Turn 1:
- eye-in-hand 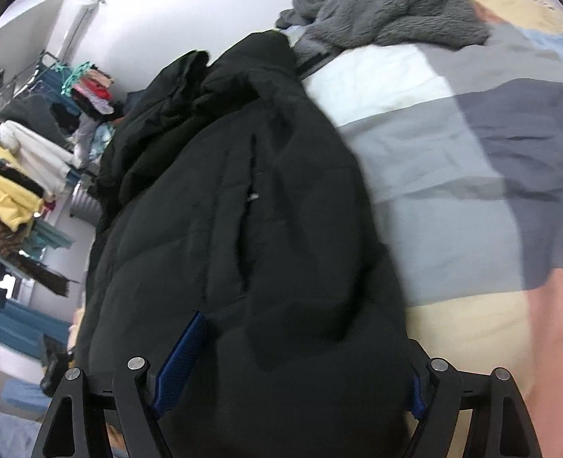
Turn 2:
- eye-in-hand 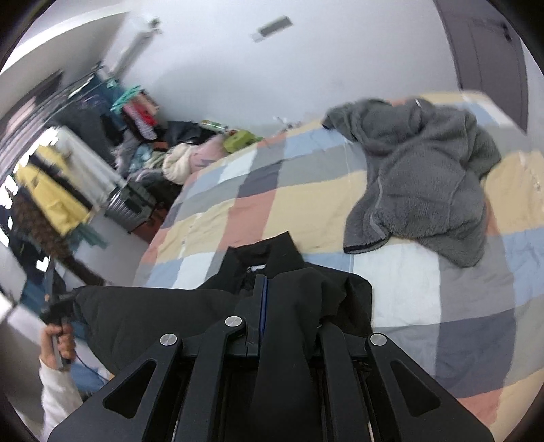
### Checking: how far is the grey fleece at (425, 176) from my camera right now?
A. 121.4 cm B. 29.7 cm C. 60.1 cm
B.

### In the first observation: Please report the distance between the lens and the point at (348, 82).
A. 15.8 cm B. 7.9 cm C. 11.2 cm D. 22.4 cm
D.

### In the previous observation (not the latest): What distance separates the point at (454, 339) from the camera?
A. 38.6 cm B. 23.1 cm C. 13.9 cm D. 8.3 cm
D.

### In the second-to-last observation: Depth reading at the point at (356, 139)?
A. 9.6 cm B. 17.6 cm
B.

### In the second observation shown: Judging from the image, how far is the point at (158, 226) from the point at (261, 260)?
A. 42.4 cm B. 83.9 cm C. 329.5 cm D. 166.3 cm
D.

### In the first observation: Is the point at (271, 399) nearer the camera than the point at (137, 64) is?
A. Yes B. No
A.

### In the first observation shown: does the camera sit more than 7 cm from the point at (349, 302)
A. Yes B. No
A.

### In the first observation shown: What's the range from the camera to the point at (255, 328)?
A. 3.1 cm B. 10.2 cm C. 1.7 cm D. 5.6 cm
B.

